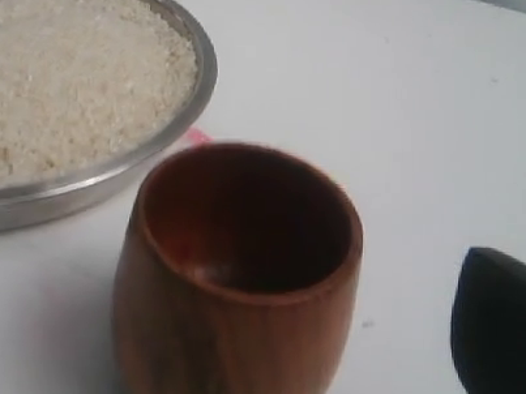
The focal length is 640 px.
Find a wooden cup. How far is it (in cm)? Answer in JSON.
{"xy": [236, 205], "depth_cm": 22.4}
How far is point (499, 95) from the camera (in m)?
0.410
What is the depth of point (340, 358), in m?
0.194
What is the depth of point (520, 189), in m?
0.337
